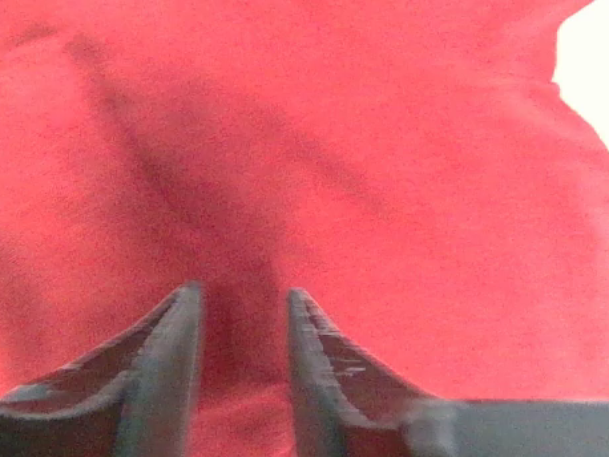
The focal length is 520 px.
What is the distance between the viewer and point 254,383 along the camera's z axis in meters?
0.183

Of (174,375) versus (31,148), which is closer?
(174,375)

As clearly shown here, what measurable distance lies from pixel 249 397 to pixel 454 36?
0.480 ft

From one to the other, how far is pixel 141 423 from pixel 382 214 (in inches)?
5.09

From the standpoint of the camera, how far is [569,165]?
8.54 inches

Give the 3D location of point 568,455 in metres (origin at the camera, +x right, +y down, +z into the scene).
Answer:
(0.016, 0.014, 0.032)

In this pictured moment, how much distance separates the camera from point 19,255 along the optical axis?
143 mm

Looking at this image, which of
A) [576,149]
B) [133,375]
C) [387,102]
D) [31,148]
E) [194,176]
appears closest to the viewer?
[133,375]

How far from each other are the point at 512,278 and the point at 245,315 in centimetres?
11.7

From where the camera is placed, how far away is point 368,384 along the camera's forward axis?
0.267 feet

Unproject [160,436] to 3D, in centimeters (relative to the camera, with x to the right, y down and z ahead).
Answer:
(-2.6, 3.8, 9.1)

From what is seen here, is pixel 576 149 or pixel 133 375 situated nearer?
pixel 133 375

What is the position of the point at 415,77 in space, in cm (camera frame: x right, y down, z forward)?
(3.8, -5.2, 18.3)

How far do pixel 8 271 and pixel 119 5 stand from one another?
0.082 m

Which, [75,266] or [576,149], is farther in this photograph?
[576,149]

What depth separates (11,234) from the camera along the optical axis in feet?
0.464

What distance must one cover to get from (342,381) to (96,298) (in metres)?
0.101

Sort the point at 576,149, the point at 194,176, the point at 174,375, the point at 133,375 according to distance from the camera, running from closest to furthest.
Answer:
the point at 133,375 < the point at 174,375 < the point at 194,176 < the point at 576,149

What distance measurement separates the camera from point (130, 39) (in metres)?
0.144

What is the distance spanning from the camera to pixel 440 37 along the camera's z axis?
0.604 feet

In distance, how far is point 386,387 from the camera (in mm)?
80

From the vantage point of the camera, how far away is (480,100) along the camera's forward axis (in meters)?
0.195

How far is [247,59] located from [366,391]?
4.48 inches
